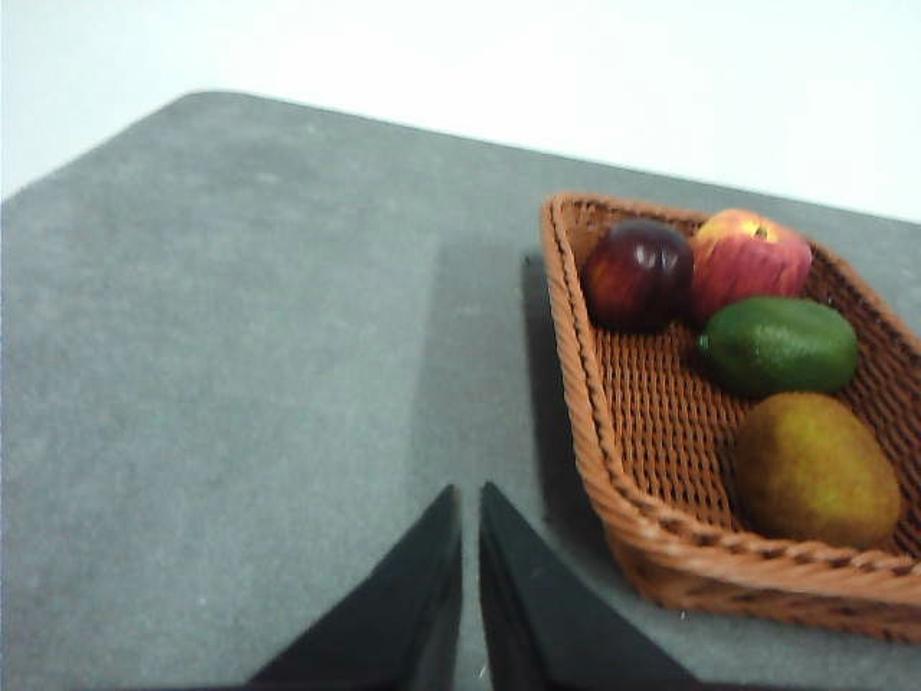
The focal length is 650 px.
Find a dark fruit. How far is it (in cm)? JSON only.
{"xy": [638, 274], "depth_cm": 36.3}
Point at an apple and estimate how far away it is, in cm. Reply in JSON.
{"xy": [750, 261], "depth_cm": 36.7}
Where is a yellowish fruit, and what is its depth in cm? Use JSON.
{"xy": [815, 470], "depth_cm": 25.0}
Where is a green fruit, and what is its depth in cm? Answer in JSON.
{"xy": [779, 344], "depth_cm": 33.0}
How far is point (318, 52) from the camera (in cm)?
64.0
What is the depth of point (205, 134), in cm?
55.8
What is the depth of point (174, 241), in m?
0.40
